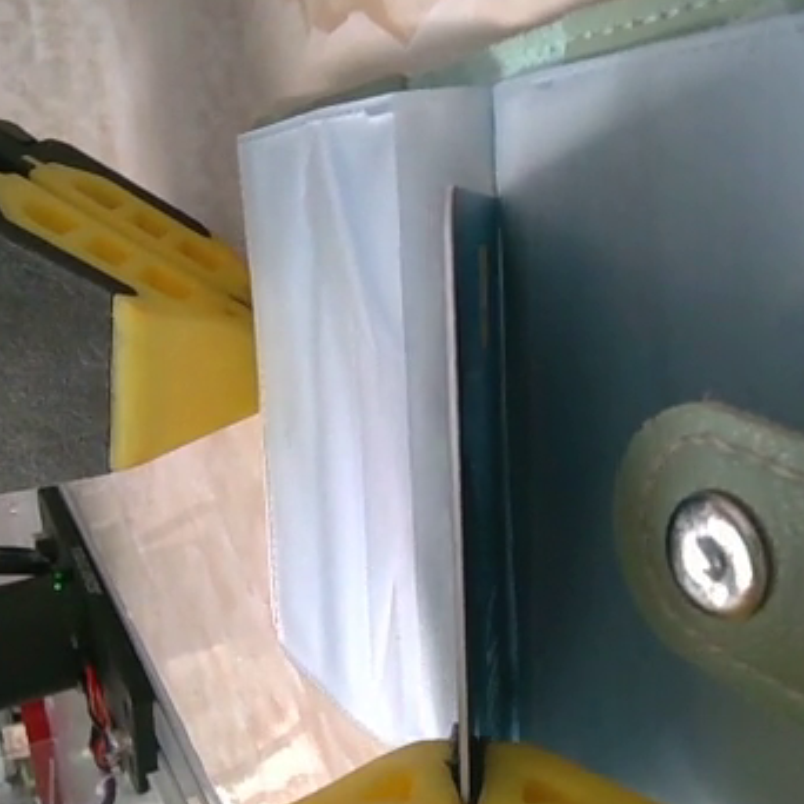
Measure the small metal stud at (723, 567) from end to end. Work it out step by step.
Actual size ≈ 1.2 cm
Opposite edges: (690, 499), (747, 615)
Size in the image = √((747 − 690)² + (615 − 499)²) = 129 px
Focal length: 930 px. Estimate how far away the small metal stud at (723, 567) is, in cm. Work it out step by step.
Depth = focal length × actual size / size in the image = 930 × 1.2 / 129 = 8.7 cm
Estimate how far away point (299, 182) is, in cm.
14.1
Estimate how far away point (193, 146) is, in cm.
22.7
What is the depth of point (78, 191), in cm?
18.5
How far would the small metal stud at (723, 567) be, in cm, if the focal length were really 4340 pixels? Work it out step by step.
Depth = focal length × actual size / size in the image = 4340 × 1.2 / 129 = 40.4 cm
